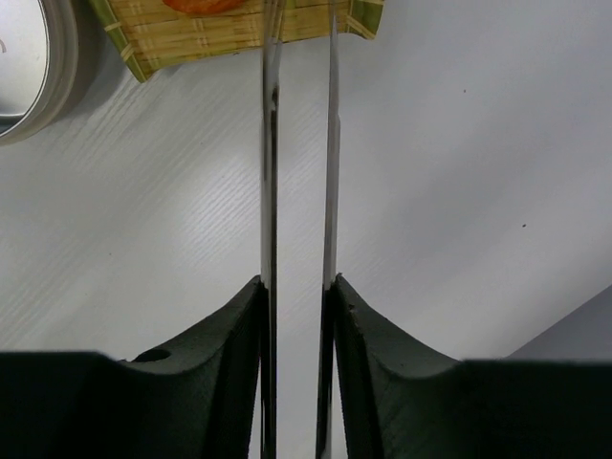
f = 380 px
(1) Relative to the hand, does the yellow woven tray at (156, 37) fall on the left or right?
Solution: Left.
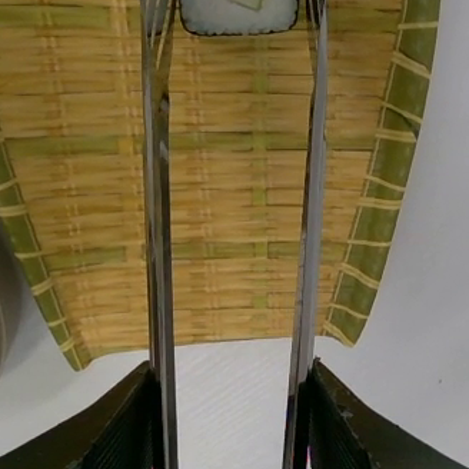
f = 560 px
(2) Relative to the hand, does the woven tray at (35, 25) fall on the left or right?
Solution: Left.
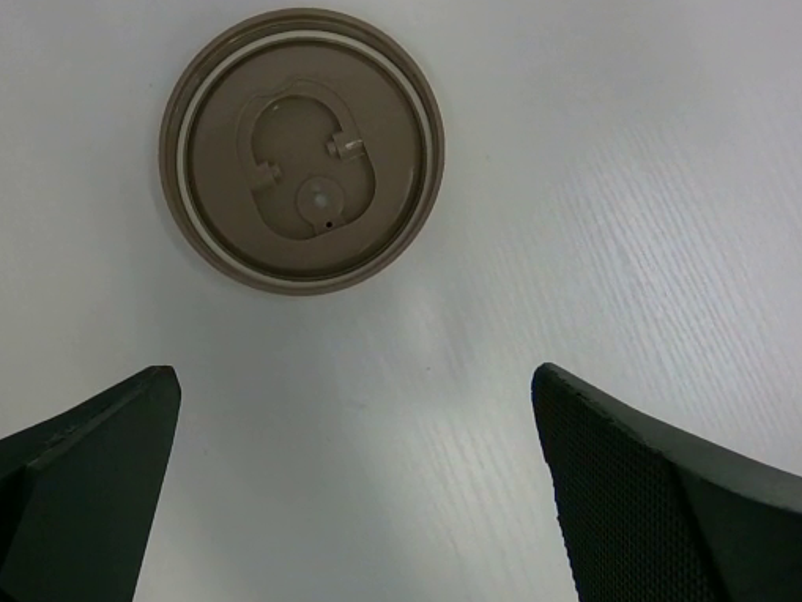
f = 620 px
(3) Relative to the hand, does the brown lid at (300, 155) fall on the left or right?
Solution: Left.
